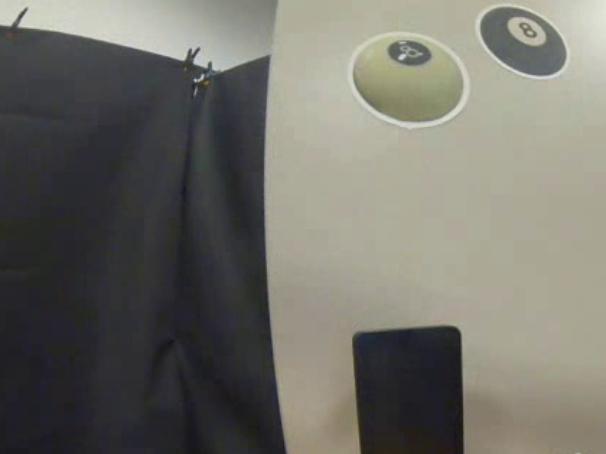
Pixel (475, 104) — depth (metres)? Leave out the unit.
0.163
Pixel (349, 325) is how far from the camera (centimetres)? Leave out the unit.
14.5
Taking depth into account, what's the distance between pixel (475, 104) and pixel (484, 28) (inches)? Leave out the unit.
1.8
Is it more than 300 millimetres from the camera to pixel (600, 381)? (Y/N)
N.
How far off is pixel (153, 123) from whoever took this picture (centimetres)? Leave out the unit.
63.5
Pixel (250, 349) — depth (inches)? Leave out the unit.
23.1
